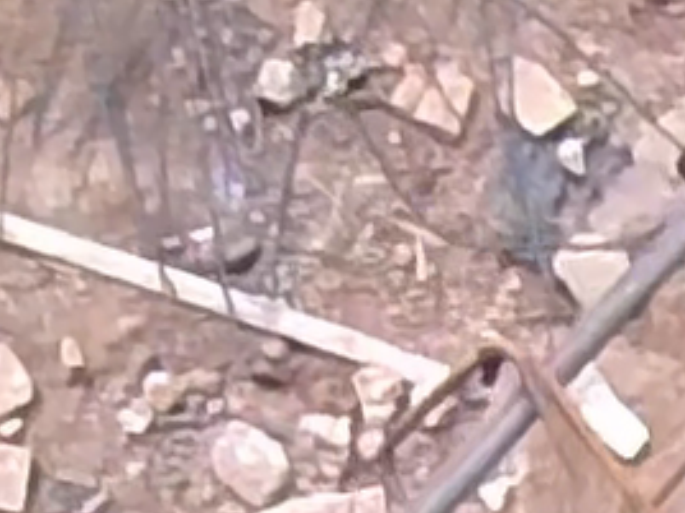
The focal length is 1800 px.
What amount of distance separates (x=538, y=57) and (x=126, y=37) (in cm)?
17.5

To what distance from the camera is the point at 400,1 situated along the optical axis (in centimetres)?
77.9

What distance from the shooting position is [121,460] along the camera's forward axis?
0.688 metres

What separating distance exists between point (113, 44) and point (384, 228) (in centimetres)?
13.8

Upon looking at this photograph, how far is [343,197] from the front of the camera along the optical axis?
2.439 feet

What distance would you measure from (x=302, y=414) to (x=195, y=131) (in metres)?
0.129

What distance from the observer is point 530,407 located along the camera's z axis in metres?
0.511

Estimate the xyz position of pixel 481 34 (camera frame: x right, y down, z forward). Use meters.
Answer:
(0.060, -0.096, 0.781)

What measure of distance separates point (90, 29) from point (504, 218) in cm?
19.0

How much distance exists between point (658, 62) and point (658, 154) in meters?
0.051

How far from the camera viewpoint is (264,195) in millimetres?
737

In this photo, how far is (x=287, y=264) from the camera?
729 millimetres

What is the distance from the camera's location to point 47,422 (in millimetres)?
688

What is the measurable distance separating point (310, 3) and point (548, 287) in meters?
0.160

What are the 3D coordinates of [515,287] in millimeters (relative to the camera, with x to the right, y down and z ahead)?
(69, 12, 728)

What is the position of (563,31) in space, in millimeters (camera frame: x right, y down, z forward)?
(94, -96, 770)

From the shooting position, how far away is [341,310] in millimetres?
724

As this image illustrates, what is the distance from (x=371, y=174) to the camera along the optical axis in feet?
2.459
